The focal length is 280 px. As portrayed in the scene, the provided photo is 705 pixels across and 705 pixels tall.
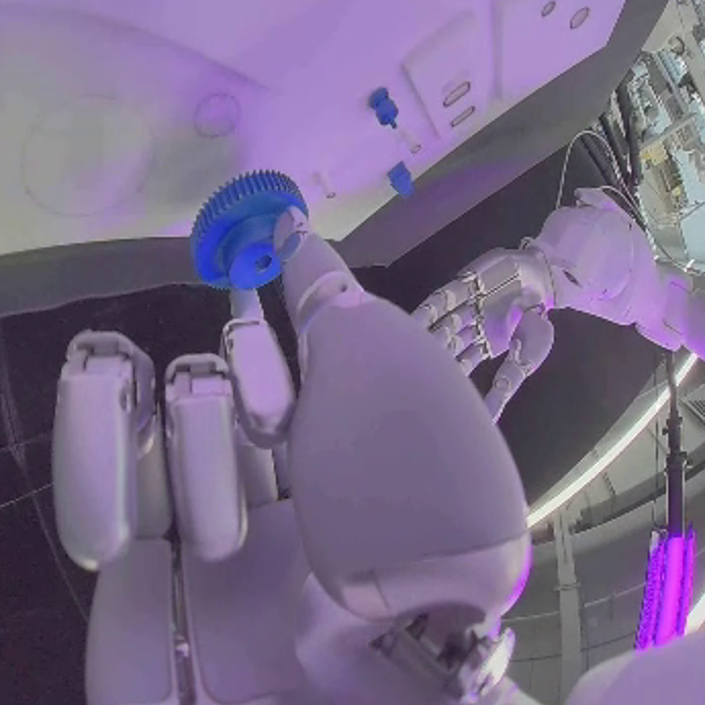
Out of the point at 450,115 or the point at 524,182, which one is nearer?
the point at 450,115

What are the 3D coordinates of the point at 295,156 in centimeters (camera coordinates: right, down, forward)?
(-3.9, -11.2, 17.4)

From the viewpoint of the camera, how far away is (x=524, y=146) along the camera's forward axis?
37.4cm

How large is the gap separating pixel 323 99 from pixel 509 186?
2.191ft

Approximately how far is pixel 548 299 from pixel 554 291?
1.0cm

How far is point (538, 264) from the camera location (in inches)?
9.99

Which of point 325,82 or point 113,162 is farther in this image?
point 325,82

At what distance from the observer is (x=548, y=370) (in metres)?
1.01

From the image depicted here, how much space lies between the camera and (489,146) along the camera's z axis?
31.8 cm

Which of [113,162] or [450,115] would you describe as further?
[450,115]

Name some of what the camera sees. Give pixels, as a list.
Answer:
- board (88, 27)
- gear (242, 233)

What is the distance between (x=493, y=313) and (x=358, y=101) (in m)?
0.22

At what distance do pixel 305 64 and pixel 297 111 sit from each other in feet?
0.10

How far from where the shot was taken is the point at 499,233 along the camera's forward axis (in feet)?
2.13

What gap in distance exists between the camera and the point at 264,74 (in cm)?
10.2

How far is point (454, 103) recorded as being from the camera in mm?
185

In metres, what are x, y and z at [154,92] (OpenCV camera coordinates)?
(-0.082, -0.088, 0.076)

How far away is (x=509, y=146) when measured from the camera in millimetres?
349
